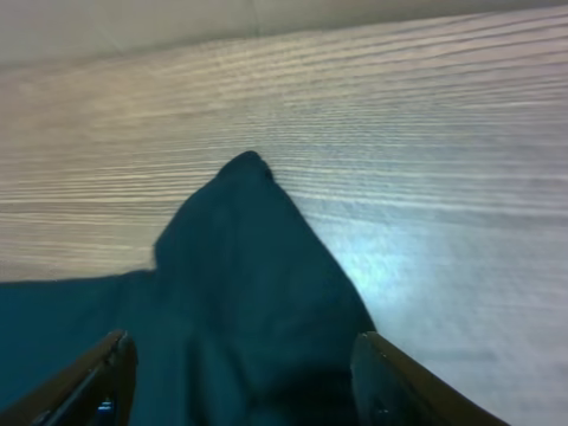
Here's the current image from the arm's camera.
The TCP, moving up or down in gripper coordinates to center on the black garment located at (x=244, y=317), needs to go 11 cm down.
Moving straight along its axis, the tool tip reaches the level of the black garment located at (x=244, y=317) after 15 cm.
